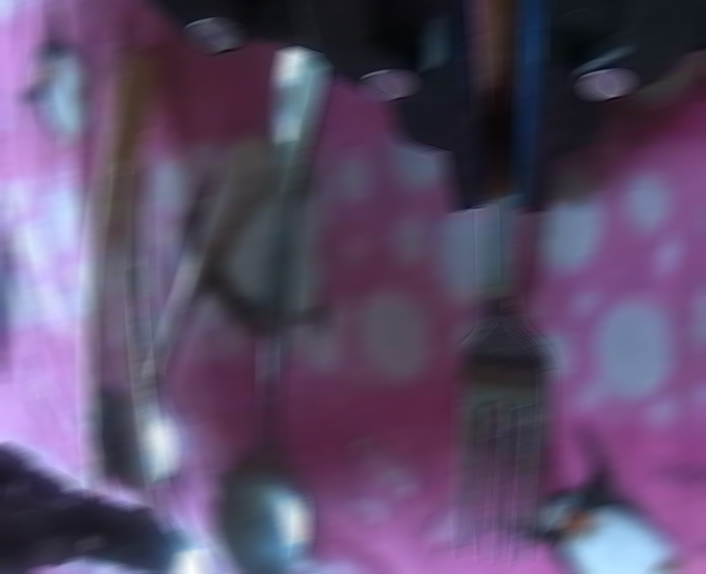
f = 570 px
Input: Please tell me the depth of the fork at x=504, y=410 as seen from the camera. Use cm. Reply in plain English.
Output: From the lens, the fork at x=504, y=410 is about 13.5 cm away.
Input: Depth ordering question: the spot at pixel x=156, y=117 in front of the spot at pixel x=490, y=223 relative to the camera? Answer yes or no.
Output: no
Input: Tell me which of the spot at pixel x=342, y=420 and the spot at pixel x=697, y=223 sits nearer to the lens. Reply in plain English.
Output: Looking at the spot at pixel x=342, y=420 and the spot at pixel x=697, y=223, what sits nearer the lens is the spot at pixel x=697, y=223.
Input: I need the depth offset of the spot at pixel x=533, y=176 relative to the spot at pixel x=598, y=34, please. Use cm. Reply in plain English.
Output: Along the depth axis, the spot at pixel x=533, y=176 lies beyond the spot at pixel x=598, y=34 by 3.3 cm.
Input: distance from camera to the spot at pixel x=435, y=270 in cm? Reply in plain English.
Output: The spot at pixel x=435, y=270 is at a depth of 13.7 cm.
